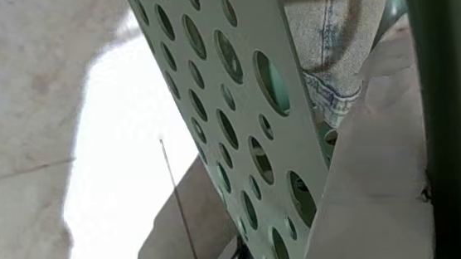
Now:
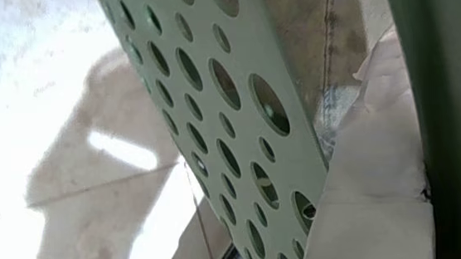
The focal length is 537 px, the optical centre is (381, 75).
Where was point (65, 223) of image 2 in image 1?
[19, 203]
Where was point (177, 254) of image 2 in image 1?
[152, 235]
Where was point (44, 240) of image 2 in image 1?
out of view
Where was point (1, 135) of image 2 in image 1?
out of view
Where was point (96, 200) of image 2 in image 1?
[57, 176]
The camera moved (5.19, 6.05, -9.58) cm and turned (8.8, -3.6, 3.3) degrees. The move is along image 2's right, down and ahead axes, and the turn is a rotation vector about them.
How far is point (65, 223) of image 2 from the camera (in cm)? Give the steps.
In image 1: (19, 203)
Lens distortion: small
With the camera's turn undone = (19, 203) rotated by (-8.8, 3.6, -3.3) degrees = (59, 308)
Parallax in y = 308 - 223 = 85 px
Pixels from centre = 308 - 75 = 233 px
Depth = (focal length × move down - pixels from centre × move ahead) / parallax = (537 × 6.05 - 233 × (-9.58)) / 85 = (3248.85 - (-2232.14)) / 85 = 5480.99 / 85 = 64.5 cm
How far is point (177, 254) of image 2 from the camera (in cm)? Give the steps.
In image 1: (152, 235)
Lens distortion: small
With the camera's turn undone = (152, 235) rotated by (-8.8, 3.6, -3.3) degrees = (190, 337)
Parallax in y = 337 - 254 = 83 px
Pixels from centre = 337 - 75 = 262 px
Depth = (focal length × move down - pixels from centre × move ahead) / parallax = (537 × 6.05 - 262 × (-9.58)) / 83 = (3248.85 - (-2509.96)) / 83 = 5758.81 / 83 = 69.4 cm
